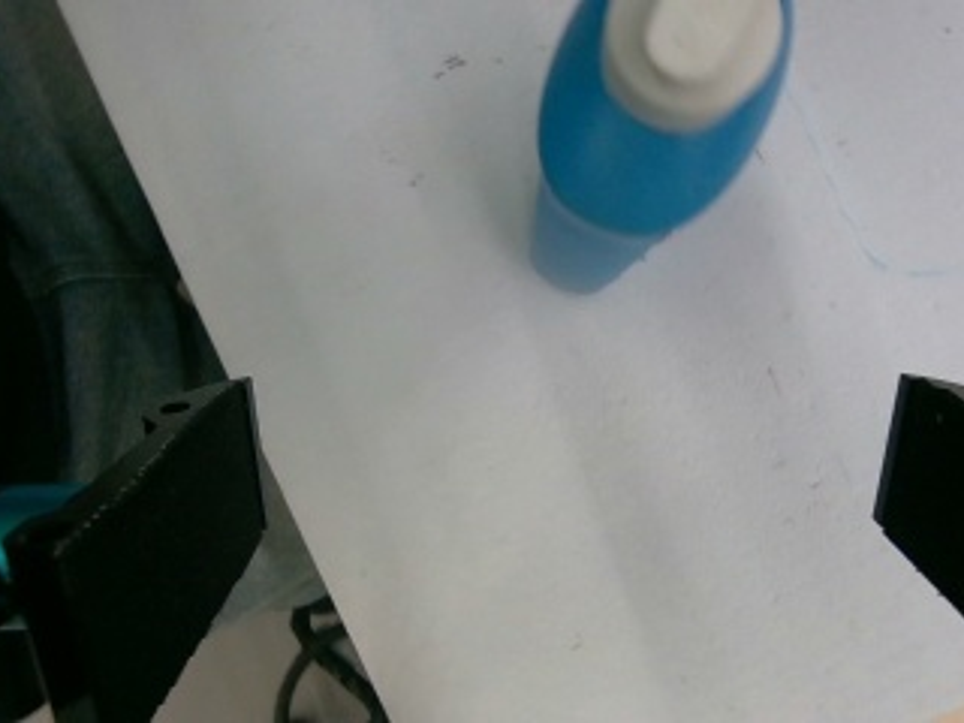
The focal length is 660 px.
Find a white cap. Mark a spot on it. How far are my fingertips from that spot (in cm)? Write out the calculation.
Where the fingertips would meet: at (551, 398), depth ≈ 11.2 cm
White cap: at (694, 49), depth ≈ 12.8 cm
Forward = object depth - fingertip depth = 12.8 - 11.2 = 1.6 cm
Right of the fingertips ≈ 2.9 cm
Down from the fingertips ≈ -6.8 cm
Total distance = √(forward² + right² + down²) = √(1.6² + 2.9² + (-6.8)²) = 7.6 cm
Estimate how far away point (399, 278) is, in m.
0.315
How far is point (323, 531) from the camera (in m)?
0.318
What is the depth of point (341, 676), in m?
0.960
